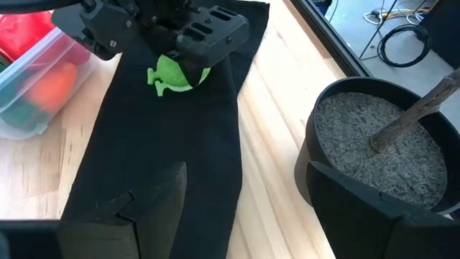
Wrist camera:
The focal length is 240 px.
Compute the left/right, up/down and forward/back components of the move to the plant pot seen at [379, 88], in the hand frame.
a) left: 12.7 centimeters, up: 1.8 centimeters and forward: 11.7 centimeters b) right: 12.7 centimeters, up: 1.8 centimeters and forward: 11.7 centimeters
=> b) right: 12.7 centimeters, up: 1.8 centimeters and forward: 11.7 centimeters
